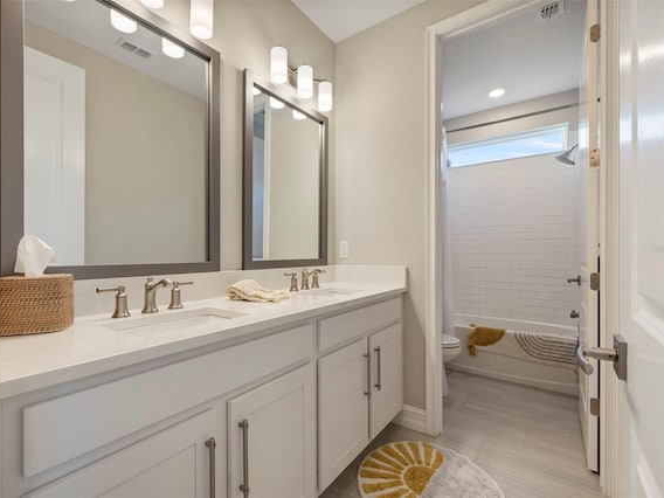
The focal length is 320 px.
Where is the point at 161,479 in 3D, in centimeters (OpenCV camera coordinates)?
(-41, 55, 75)

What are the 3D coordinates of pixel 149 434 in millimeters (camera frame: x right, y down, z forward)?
(-426, 429, 728)

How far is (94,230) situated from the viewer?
1.11m

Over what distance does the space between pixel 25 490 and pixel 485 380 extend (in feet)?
9.94

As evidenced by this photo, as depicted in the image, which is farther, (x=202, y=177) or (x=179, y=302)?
(x=202, y=177)

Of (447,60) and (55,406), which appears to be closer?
(55,406)

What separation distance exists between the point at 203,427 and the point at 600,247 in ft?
5.82

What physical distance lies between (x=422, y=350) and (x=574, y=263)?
212cm

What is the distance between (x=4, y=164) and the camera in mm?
894

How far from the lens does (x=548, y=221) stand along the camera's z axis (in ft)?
10.7

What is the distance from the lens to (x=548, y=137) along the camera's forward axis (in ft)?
10.7

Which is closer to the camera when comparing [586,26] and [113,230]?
[113,230]

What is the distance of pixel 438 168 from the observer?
1.96 m

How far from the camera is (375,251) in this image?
2.15 meters

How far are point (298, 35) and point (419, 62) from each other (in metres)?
0.77

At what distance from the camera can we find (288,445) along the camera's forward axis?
43.8 inches

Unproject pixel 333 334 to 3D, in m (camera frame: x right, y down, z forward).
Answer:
(0.00, 0.36, 1.36)

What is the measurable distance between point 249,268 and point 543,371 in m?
2.53

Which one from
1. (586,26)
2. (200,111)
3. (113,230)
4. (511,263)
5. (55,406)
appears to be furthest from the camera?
(511,263)

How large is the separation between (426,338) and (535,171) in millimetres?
2396

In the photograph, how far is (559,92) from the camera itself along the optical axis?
3078 mm

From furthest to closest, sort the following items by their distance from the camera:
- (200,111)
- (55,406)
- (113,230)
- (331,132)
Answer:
(331,132), (200,111), (113,230), (55,406)

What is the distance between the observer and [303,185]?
2.13 m
